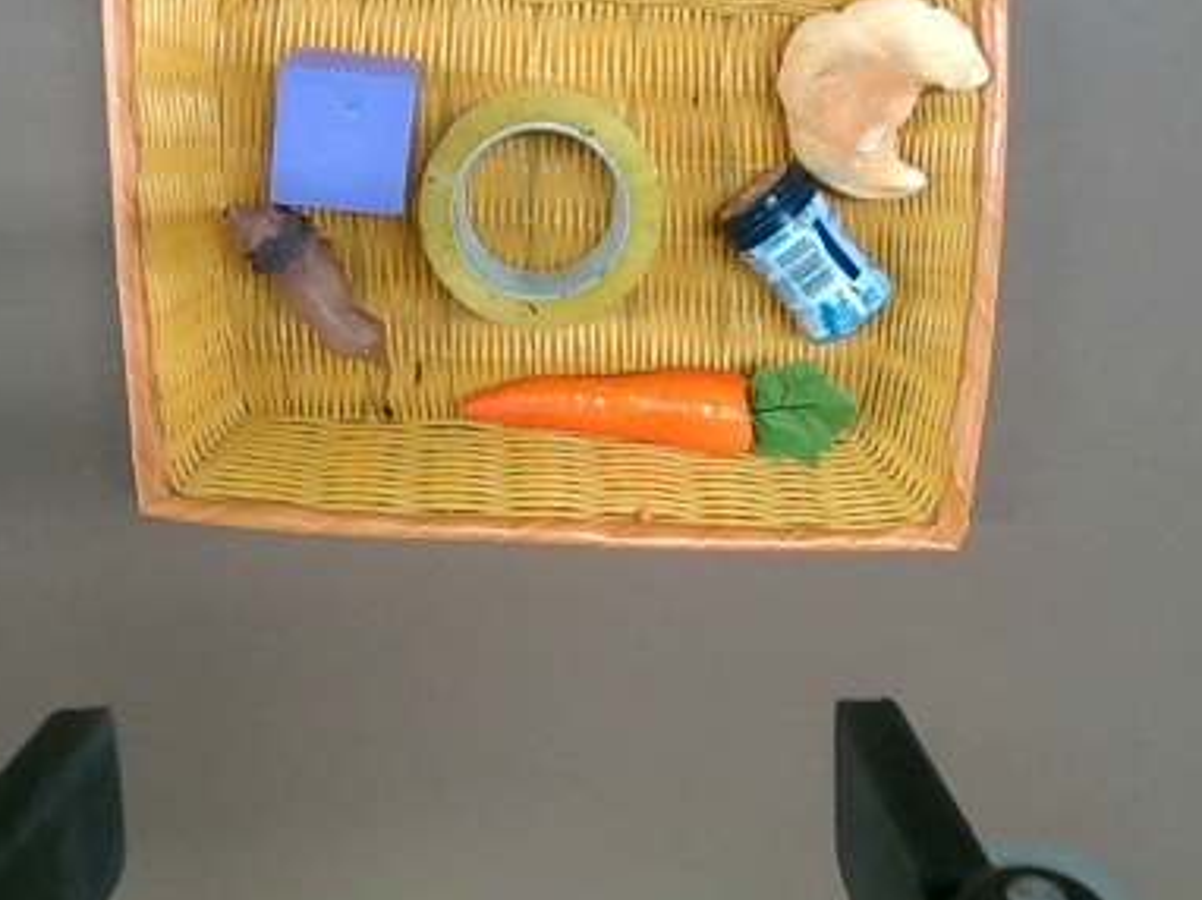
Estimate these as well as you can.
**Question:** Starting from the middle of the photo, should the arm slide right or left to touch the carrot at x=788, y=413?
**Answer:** right

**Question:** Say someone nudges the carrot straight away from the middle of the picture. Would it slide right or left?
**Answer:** right

